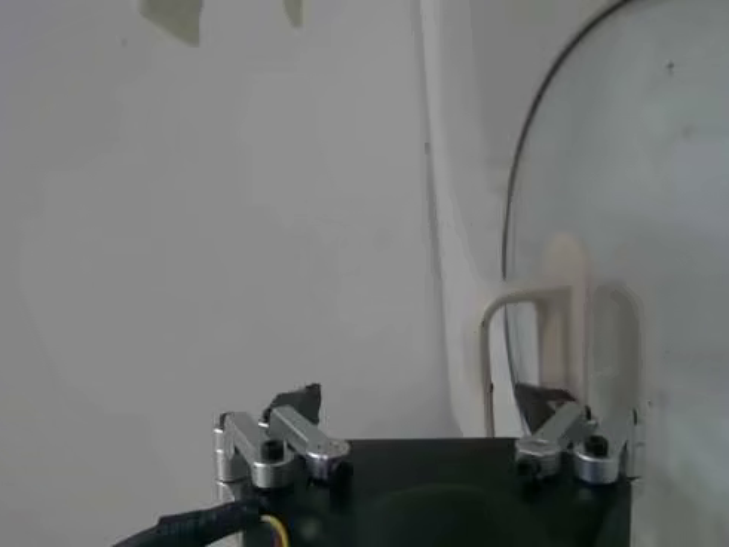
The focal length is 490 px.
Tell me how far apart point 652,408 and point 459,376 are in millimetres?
348

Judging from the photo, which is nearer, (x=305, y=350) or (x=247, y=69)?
(x=247, y=69)

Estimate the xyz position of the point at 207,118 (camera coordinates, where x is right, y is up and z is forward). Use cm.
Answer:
(-17.1, 16.9, 54.3)

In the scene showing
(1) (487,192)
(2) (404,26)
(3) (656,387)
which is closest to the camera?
(3) (656,387)

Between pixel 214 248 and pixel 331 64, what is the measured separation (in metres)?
0.244

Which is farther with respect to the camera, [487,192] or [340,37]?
[340,37]

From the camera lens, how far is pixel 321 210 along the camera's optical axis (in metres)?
0.568

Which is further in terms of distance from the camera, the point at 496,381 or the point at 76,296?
the point at 76,296

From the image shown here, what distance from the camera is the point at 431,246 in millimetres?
581

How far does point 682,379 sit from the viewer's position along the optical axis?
0.558 feet

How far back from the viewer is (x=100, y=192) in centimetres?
55.1

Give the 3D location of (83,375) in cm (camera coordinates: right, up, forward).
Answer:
(-32.7, -11.9, 58.5)

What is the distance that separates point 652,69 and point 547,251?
0.121 metres

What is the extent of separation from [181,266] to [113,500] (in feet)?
1.009

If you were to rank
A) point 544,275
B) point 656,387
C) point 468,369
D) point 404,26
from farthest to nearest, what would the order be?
point 404,26 → point 468,369 → point 544,275 → point 656,387

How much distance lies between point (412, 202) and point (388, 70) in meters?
0.149

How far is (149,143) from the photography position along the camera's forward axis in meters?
0.545

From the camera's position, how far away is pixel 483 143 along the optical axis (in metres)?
0.367

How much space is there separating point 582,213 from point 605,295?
40mm

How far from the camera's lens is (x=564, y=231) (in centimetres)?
24.5

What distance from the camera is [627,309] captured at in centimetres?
19.9

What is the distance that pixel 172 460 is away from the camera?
609mm

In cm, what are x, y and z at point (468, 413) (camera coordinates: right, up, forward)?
(11.2, -15.0, 51.5)
